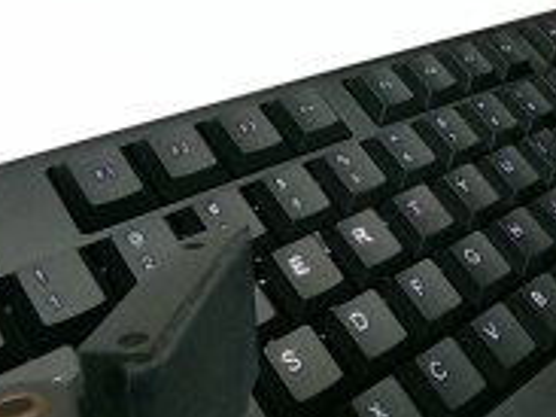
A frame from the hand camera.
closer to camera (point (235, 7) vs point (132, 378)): point (132, 378)
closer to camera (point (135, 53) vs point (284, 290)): point (284, 290)
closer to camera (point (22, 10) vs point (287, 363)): point (287, 363)
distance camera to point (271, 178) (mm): 167
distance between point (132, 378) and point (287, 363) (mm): 78
